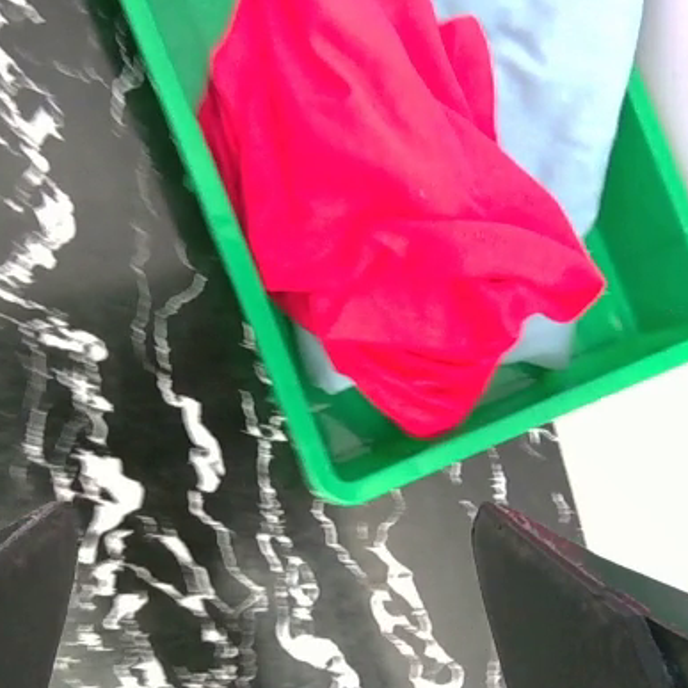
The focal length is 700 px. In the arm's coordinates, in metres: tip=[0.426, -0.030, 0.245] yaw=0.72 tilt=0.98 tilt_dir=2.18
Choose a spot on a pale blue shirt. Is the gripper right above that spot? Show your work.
Pale blue shirt: at (559, 88)
Going straight down, the gripper lands at: (210, 512)
Error right in the image ≈ 0.176 m
Error up in the image ≈ 0.218 m
Image right, in the arm's axes = (cos(yaw), sin(yaw)) = (cos(0.72), sin(0.72)) = (0.752, 0.659)
Image up, in the arm's axes = (-sin(yaw), cos(yaw)) = (-0.659, 0.752)
Move = error right * image right + error up * image up = 0.176 * (0.752, 0.659) + 0.218 * (-0.659, 0.752) = (-0.011, 0.280) m
New position = tip + move = (0.426, -0.030) + (-0.011, 0.280) = (0.415, 0.250) m
Distance to move = sqrt((-0.011)^2 + 0.280^2) = 0.280 m
Lined up (within 0.02 m)? 0.280 >= 0.02, so no
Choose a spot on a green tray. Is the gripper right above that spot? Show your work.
Green tray: at (505, 431)
Going straight down, the gripper lands at: (210, 512)
Error right in the image ≈ 0.142 m
Error up in the image ≈ 0.039 m
Image right, in the arm's axes = (cos(yaw), sin(yaw)) = (cos(0.72), sin(0.72)) = (0.752, 0.659)
Image up, in the arm's axes = (-sin(yaw), cos(yaw)) = (-0.659, 0.752)
Move = error right * image right + error up * image up = 0.142 * (0.752, 0.659) + 0.039 * (-0.659, 0.752) = (0.081, 0.123) m
New position = tip + move = (0.426, -0.030) + (0.081, 0.123) = (0.507, 0.093) m
Distance to move = sqrt(0.081^2 + 0.123^2) = 0.147 m
Lined up (within 0.02 m)? 0.147 >= 0.02, so no
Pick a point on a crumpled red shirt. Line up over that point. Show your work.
Crumpled red shirt: at (399, 194)
Going straight down, the gripper lands at: (210, 512)
Error right in the image ≈ 0.071 m
Error up in the image ≈ 0.132 m
Image right, in the arm's axes = (cos(yaw), sin(yaw)) = (cos(0.72), sin(0.72)) = (0.752, 0.659)
Image up, in the arm's axes = (-sin(yaw), cos(yaw)) = (-0.659, 0.752)
Move = error right * image right + error up * image up = 0.071 * (0.752, 0.659) + 0.132 * (-0.659, 0.752) = (-0.034, 0.146) m
New position = tip + move = (0.426, -0.030) + (-0.034, 0.146) = (0.392, 0.116) m
Distance to move = sqrt((-0.034)^2 + 0.146^2) = 0.150 m
Already lined up (within 0.02 m)? 0.150 >= 0.02, so no
